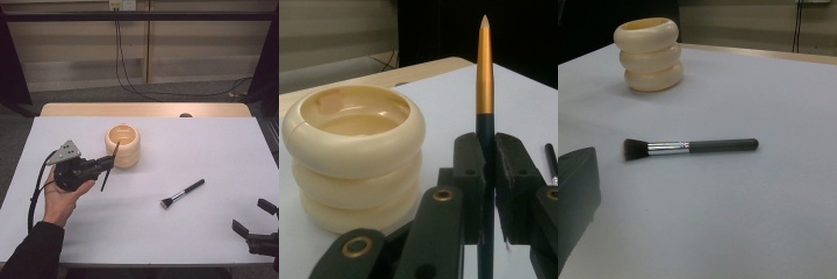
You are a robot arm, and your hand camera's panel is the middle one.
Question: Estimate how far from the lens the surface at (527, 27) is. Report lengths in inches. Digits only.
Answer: 39.6

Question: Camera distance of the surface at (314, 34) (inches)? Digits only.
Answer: 57.9

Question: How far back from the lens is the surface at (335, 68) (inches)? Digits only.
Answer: 71.7

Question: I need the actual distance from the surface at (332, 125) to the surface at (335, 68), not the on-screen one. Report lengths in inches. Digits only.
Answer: 67.2

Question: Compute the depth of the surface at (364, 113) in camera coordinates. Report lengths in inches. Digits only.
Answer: 9.7

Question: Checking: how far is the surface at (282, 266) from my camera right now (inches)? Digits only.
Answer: 8.0

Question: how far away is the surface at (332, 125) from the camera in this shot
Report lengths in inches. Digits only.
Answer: 9.6

